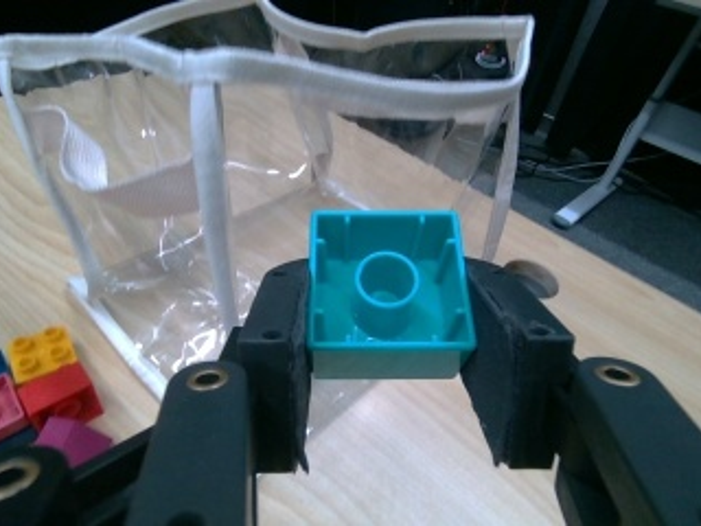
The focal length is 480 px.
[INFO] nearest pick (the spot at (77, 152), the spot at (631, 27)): The spot at (77, 152)
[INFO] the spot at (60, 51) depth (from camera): 23.5 cm
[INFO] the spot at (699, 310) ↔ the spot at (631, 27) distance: 104.2 cm
